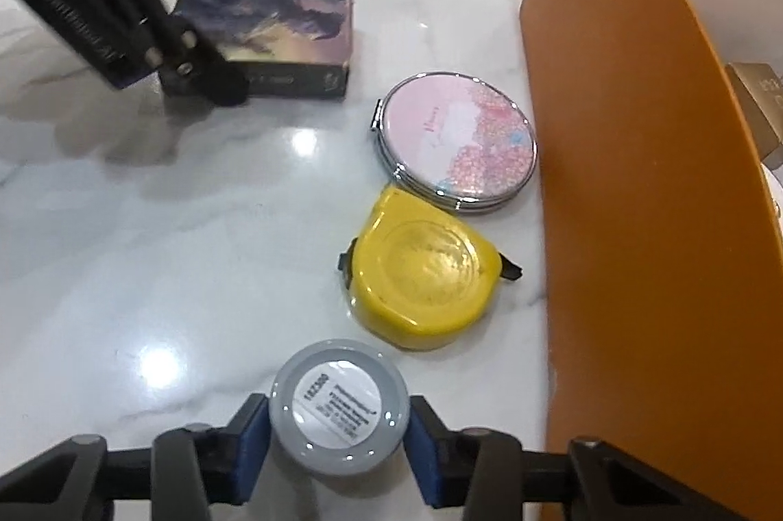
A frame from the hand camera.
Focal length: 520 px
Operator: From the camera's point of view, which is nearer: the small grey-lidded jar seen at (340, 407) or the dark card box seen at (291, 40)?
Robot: small grey-lidded jar
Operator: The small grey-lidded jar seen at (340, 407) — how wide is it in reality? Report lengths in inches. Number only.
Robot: 1.3
